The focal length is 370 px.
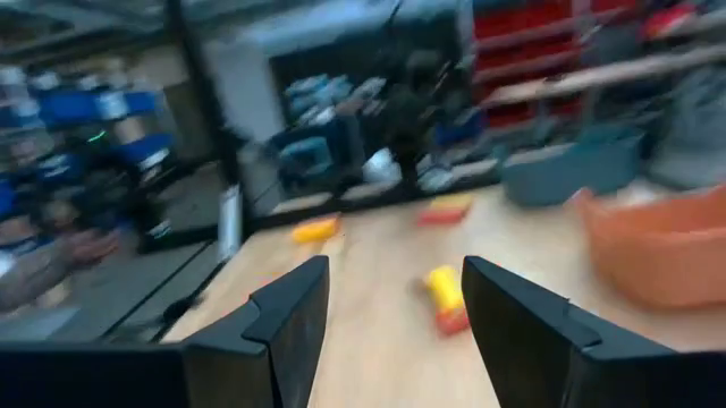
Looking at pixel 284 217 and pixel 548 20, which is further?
pixel 548 20

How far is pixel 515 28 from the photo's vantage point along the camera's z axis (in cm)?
357.6

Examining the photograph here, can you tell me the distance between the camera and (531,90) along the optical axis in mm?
3148

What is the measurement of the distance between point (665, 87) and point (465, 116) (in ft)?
12.487

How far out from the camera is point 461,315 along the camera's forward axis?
35.5cm

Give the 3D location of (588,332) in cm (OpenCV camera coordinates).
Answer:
(3.8, 2.2, 6.2)

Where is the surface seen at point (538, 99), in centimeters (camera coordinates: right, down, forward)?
(149.6, -92.5, 315.3)

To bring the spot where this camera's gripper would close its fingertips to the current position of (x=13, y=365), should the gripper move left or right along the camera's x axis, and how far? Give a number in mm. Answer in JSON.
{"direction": "left", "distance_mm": 43}

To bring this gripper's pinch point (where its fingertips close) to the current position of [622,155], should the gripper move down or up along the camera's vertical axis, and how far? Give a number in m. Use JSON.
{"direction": "up", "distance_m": 0.094}

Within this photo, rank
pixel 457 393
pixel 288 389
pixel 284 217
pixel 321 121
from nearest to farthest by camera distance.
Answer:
1. pixel 288 389
2. pixel 457 393
3. pixel 284 217
4. pixel 321 121

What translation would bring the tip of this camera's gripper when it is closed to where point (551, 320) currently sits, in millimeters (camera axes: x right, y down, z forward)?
(24, 2, -42)

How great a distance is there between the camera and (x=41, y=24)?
3.141 metres

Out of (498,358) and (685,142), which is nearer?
(498,358)

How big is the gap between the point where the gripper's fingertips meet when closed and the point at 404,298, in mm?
334

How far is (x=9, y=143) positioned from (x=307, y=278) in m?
3.384

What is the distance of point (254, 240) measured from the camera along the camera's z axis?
74.0 centimetres

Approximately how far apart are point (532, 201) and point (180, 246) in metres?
0.721

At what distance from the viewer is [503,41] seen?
3631mm

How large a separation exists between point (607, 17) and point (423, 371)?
420.6 centimetres

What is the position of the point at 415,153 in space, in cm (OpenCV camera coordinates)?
(10.0, -10.4, 72.7)

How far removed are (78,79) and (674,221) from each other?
4.337 m

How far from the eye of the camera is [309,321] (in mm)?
78

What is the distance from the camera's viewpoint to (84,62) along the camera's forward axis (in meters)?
3.364

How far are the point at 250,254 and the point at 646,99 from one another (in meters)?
4.033

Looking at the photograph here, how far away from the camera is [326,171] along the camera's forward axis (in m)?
2.948

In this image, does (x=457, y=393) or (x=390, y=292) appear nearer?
(x=457, y=393)

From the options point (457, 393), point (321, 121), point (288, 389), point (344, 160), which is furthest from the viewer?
point (344, 160)
